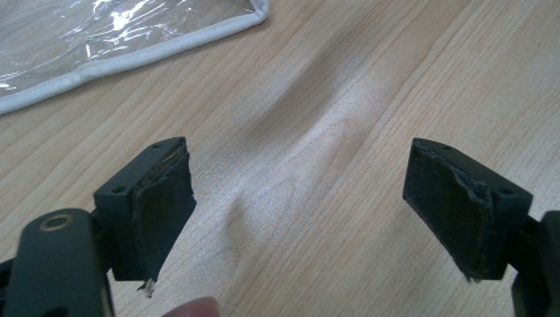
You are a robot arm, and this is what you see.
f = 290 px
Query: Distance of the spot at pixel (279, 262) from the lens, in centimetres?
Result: About 12.3 cm from the camera.
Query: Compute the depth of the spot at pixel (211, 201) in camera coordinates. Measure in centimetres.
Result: I'd say 13.4 cm.
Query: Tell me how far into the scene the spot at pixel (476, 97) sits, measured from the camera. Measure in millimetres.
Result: Around 141 mm.
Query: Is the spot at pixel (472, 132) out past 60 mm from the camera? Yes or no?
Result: Yes.
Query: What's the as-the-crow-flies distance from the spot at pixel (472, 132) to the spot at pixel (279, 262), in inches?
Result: Close to 4.3 in.
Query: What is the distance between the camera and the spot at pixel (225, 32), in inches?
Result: It's roughly 6.4 in from the lens.
